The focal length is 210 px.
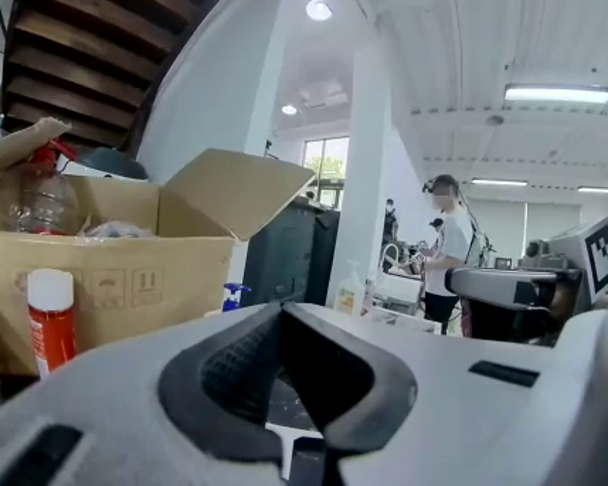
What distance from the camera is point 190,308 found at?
36.7 centimetres

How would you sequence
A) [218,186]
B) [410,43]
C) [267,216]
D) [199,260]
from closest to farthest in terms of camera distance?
[199,260], [267,216], [218,186], [410,43]

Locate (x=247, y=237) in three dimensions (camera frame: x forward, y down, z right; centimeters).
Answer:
(42.1, -1.0, -11.3)

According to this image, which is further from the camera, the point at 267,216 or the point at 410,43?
the point at 410,43

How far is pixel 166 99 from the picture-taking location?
1.32 metres

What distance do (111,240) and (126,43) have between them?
173.5 centimetres

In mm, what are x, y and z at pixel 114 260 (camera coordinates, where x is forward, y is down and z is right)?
(238, 36, -263)

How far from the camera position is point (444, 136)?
9.901ft

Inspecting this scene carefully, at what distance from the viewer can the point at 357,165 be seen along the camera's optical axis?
1.33m

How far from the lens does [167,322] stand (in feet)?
1.11

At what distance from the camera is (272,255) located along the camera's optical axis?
1.03 m

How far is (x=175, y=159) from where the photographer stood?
1.02m

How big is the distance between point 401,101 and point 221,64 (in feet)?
7.46

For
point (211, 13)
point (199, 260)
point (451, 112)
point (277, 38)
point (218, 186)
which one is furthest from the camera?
point (451, 112)

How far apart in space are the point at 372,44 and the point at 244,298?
6.541ft

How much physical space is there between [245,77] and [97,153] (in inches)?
33.85

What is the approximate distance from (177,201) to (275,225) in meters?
0.49

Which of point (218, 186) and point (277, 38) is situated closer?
point (218, 186)

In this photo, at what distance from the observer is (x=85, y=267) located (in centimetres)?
20.9

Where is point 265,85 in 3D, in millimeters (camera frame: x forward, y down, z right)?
(668, -599, -137)

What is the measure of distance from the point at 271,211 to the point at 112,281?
0.32 m

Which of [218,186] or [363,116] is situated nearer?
[218,186]

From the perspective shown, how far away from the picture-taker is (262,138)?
0.72m
